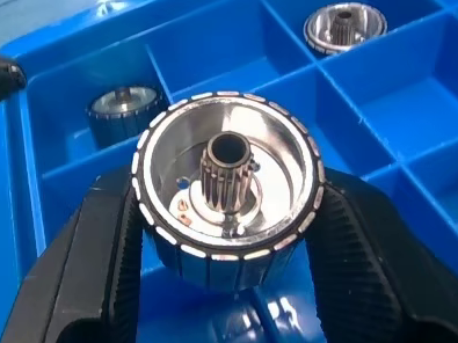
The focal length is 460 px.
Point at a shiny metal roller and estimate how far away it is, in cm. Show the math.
Pixel: (227, 188)
Edge pixels: (203, 94), (259, 283)
Size in pixels = sqrt((259 - 203)^2 + (283 - 94)^2) = 197 px
True size: about 3.9 cm
Distance from the camera = focal length * true size / size in pixels = 460 * 3.9 / 197 = 9.1 cm
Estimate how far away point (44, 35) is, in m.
0.18
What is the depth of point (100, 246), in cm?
7.0
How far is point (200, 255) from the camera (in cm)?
7.8
